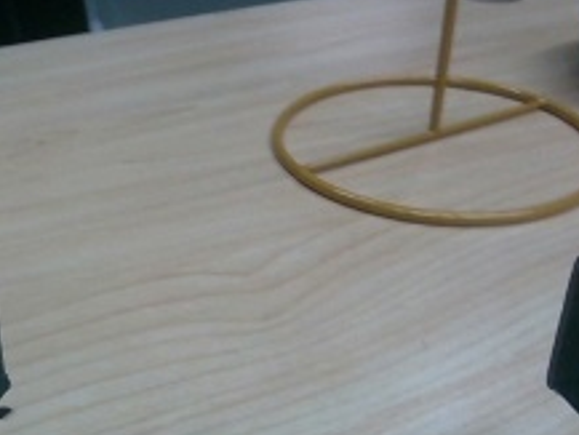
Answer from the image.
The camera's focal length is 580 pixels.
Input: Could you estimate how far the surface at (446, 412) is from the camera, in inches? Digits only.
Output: 6.4
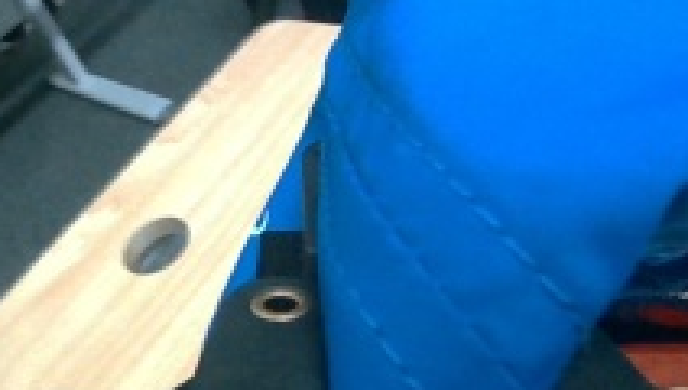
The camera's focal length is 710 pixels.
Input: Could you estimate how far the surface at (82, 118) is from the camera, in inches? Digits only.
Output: 69.8
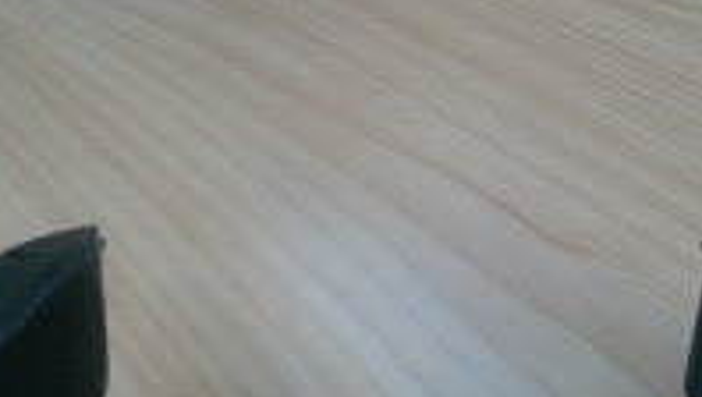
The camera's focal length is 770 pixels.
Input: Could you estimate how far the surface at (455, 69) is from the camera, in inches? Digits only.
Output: 7.7
